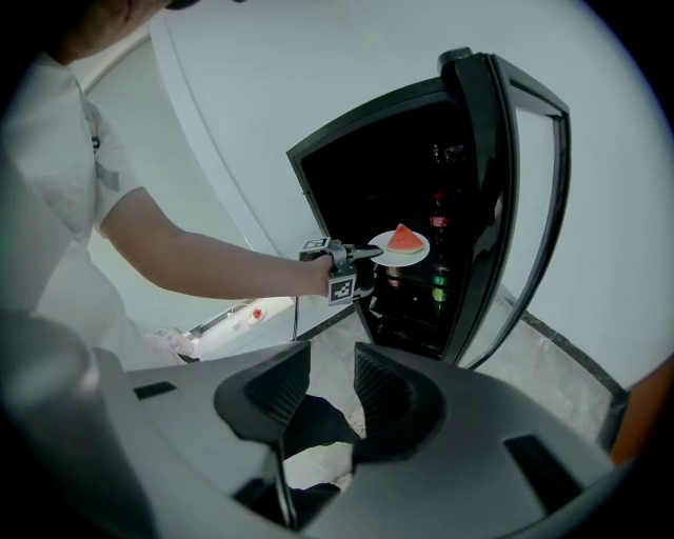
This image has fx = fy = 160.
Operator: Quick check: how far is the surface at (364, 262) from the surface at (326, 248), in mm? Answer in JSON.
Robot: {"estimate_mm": 105}
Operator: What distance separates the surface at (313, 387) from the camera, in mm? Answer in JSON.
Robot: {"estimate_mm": 854}
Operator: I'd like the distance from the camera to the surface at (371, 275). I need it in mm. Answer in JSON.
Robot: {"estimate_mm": 353}
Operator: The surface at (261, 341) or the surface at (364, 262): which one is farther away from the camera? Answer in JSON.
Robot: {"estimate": "surface at (261, 341)"}
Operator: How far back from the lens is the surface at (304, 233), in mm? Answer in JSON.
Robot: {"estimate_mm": 806}
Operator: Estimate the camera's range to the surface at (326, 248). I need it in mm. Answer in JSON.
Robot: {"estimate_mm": 316}
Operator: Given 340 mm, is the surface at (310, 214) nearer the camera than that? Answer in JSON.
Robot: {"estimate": false}
